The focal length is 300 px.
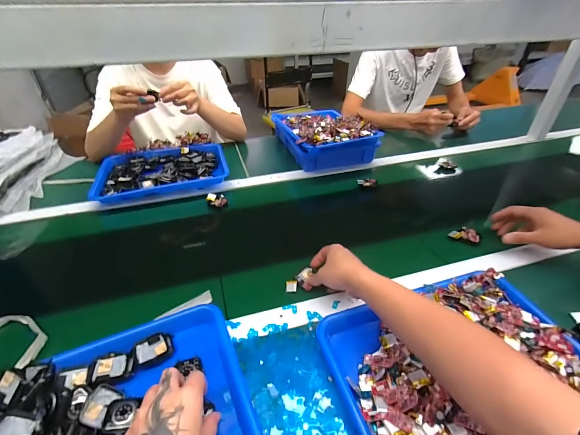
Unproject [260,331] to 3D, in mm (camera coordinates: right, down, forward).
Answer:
(-45, 171, 446)

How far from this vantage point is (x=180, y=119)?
3.331 ft

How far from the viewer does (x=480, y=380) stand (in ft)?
0.822

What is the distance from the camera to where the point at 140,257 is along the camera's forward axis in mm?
1596

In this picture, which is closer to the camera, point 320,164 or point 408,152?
point 320,164

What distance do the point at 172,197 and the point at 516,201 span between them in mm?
1173

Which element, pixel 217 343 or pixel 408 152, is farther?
pixel 408 152

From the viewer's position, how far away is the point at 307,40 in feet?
0.876

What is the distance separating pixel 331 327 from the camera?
420 mm

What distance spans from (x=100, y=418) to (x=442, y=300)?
0.475 m

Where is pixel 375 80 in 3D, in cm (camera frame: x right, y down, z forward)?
(32.2, -51.6, 111.0)

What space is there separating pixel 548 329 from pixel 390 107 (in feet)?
3.226

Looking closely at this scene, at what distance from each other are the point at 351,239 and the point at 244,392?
40.1 cm

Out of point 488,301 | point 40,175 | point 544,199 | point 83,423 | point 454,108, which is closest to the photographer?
point 83,423

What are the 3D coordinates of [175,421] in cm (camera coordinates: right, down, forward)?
(-10.6, 18.9, 27.3)

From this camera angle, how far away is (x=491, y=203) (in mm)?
1132

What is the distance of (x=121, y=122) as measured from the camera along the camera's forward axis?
745mm

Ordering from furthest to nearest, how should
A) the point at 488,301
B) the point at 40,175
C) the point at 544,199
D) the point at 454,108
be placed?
1. the point at 454,108
2. the point at 544,199
3. the point at 40,175
4. the point at 488,301

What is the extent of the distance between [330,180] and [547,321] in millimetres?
605

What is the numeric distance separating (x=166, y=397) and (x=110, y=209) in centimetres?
54.2

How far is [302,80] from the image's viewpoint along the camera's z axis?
2.478 meters

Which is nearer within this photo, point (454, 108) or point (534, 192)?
point (534, 192)

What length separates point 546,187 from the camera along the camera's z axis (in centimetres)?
101.1
